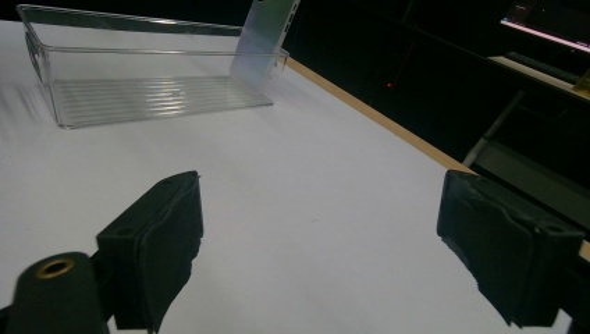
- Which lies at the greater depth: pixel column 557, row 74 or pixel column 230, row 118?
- pixel column 557, row 74
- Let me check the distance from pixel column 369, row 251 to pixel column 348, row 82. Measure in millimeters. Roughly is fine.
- about 1745 millimetres
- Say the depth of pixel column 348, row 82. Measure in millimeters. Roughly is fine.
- about 1873 millimetres
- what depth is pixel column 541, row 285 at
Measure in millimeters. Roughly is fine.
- about 63 millimetres
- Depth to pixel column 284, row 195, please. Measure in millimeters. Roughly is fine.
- about 280 millimetres
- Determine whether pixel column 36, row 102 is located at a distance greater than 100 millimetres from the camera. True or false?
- true
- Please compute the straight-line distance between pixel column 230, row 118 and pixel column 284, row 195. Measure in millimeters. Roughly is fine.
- about 138 millimetres
